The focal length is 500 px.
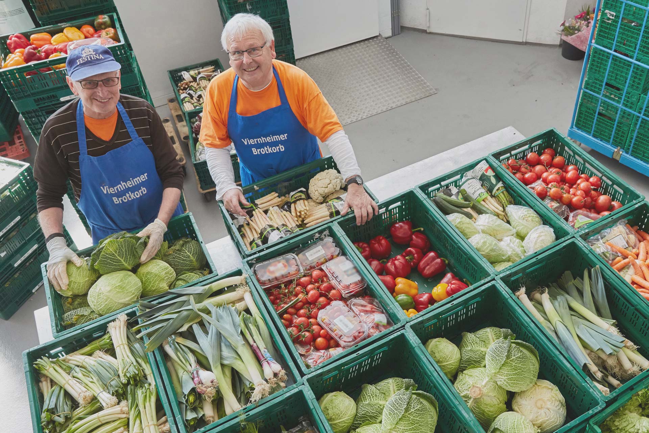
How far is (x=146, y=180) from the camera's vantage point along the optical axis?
3.22m

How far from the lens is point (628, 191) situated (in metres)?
3.13

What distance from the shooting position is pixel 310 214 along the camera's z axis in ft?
10.6

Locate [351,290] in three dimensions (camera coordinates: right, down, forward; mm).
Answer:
(147, 406, 2740)

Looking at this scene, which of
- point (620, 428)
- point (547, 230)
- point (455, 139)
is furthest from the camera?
point (455, 139)

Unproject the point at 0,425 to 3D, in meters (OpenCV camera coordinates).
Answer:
(-2.44, 1.57, 3.76)

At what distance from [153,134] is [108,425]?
5.53ft

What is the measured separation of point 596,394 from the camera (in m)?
2.19

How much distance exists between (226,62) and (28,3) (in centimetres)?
240

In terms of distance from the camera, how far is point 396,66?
6.95 metres

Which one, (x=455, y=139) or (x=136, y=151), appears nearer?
(x=136, y=151)

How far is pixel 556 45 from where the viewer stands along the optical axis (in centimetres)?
691

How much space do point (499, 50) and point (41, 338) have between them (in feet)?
21.6

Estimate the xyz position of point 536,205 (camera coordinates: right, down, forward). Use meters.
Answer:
(1.32, -0.07, 3.10)

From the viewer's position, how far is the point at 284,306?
2.67m

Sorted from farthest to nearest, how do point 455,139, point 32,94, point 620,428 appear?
point 455,139
point 32,94
point 620,428

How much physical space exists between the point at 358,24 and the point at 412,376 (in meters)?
5.93

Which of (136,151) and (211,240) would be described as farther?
(211,240)

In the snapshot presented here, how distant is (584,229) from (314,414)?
185 centimetres

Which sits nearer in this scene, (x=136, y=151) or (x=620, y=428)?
(x=620, y=428)

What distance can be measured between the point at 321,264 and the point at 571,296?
1395 mm

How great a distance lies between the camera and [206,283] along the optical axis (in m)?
2.77

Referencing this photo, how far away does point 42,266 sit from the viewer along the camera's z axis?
9.70ft
